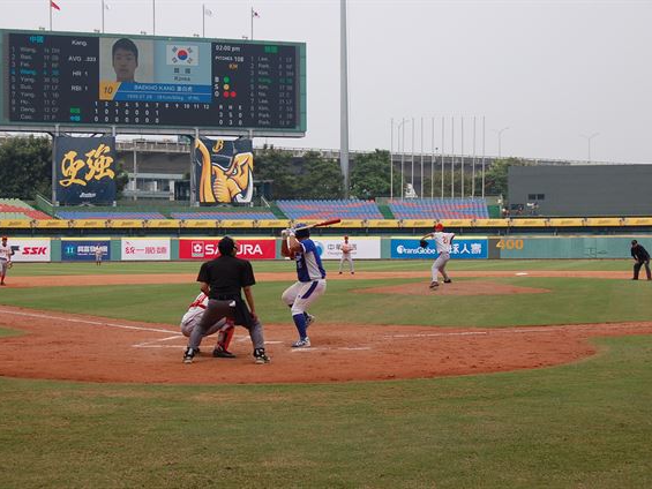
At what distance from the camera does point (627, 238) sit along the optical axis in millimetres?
60358

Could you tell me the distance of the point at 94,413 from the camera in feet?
25.7

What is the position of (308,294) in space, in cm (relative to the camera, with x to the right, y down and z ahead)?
(-28, 81, 1343)

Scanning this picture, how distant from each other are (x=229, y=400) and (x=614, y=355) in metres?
6.33

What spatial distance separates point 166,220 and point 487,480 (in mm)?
61196

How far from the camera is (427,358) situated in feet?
39.8

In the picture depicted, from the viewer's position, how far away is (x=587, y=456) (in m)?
6.33

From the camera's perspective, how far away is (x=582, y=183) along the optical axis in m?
75.1

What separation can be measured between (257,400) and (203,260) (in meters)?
49.9

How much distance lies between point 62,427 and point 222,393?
7.23 feet

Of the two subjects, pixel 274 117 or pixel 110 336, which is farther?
pixel 274 117

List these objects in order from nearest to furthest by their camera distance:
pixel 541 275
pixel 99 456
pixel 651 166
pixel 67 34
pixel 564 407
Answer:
pixel 99 456, pixel 564 407, pixel 541 275, pixel 67 34, pixel 651 166

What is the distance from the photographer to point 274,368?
11145 millimetres

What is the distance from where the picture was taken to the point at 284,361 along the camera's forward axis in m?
11.8

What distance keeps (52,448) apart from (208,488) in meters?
1.68

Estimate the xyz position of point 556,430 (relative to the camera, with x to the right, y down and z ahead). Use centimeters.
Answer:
(197, 160, 714)

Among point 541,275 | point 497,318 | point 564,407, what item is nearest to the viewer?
point 564,407

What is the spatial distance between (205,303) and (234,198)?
5236 centimetres

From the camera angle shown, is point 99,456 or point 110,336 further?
point 110,336

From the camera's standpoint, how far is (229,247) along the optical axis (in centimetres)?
1163

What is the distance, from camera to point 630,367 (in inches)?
429

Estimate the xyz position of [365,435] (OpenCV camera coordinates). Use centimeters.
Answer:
(33, 161, 699)

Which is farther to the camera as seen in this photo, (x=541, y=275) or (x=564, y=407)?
(x=541, y=275)
